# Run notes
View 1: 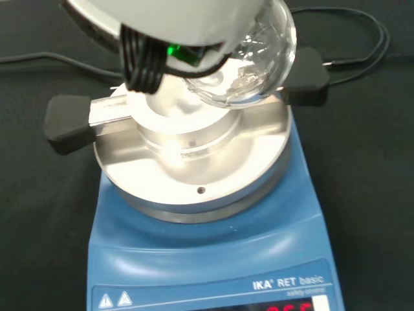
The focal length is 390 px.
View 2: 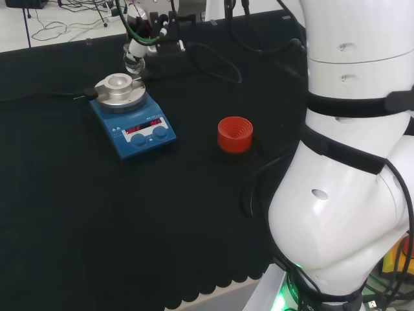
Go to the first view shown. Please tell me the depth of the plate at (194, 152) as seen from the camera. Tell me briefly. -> Approximately 257 millimeters.
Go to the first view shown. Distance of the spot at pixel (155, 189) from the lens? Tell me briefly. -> It's 251 millimeters away.
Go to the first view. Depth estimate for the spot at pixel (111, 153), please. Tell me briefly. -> Somewhere near 271 millimeters.
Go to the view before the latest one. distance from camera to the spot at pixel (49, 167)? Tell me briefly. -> Approximately 386 millimeters.
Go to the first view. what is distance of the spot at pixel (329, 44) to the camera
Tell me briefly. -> Around 450 millimeters.
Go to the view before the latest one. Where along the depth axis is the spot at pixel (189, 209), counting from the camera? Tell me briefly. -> Depth: 249 millimeters.
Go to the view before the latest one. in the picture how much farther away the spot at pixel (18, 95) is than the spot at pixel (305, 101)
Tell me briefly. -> 193 millimeters, approximately.
